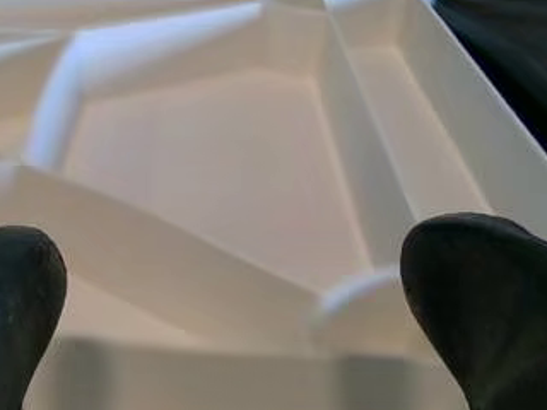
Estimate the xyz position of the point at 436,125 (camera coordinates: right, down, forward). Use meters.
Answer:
(0.060, -0.030, 0.271)

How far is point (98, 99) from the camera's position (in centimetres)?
24.7

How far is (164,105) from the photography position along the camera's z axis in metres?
0.26

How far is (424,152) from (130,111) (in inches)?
4.13

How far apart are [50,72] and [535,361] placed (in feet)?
0.64

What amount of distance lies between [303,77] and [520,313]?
0.23 metres

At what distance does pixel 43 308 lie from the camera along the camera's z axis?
9.0 cm

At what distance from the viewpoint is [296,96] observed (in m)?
0.28

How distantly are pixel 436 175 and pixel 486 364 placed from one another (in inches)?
6.09

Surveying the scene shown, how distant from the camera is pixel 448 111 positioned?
0.27 meters

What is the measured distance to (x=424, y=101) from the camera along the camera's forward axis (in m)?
0.29

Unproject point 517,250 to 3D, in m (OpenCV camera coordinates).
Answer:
(0.028, 0.005, 0.084)

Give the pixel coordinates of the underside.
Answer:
[202, 142]

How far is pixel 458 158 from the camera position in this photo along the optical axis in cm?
24.9

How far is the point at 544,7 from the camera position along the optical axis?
473 mm
